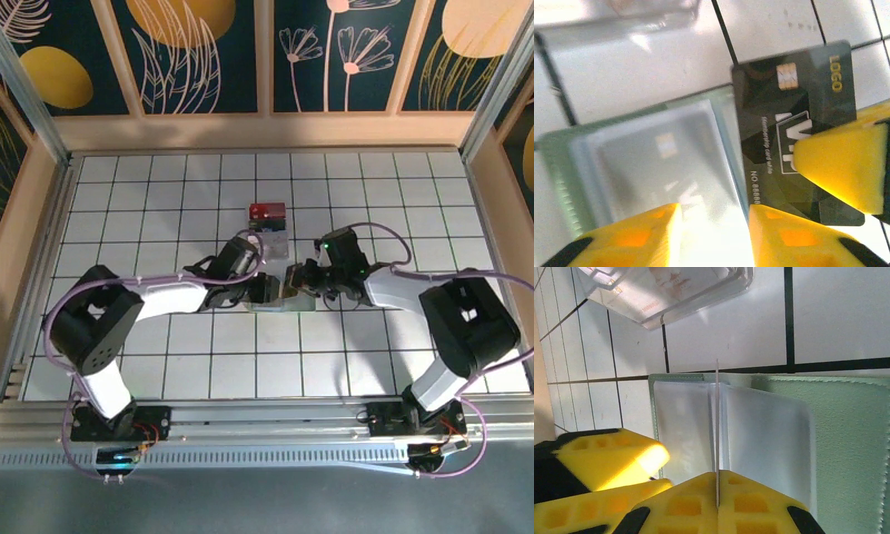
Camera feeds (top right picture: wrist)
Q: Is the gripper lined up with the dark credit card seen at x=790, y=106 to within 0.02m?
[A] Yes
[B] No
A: B
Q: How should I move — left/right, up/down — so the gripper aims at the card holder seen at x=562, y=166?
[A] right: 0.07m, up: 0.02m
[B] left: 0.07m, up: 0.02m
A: B
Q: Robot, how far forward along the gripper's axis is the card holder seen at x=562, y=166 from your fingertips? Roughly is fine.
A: 0.01m
